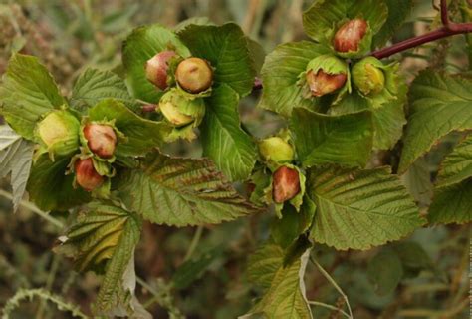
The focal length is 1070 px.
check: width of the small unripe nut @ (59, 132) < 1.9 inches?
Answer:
yes
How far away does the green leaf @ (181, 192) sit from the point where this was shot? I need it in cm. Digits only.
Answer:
52.9
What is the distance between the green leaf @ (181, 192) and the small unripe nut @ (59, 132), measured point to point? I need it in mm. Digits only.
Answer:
68
